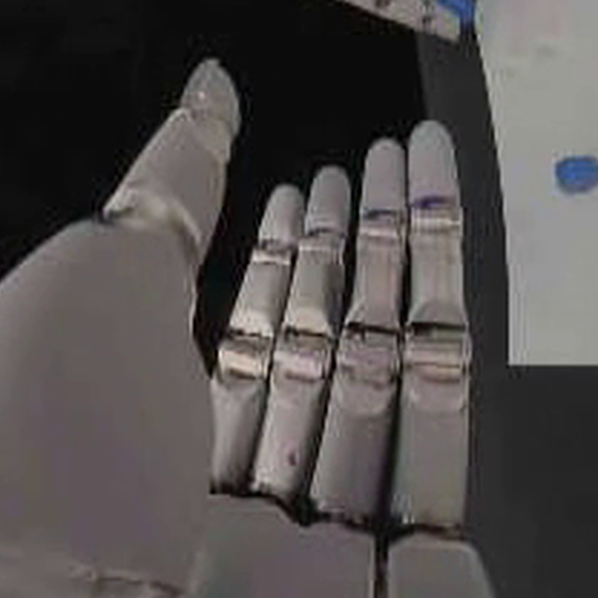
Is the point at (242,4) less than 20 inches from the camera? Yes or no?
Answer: No.
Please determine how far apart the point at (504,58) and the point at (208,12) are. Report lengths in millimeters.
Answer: 578 millimeters.
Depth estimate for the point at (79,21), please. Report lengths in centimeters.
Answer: 60.8 centimeters.
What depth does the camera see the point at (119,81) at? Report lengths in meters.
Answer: 0.603 meters.
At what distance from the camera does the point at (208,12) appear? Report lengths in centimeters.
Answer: 64.0 centimeters.
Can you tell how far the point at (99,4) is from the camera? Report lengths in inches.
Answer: 24.4 inches.
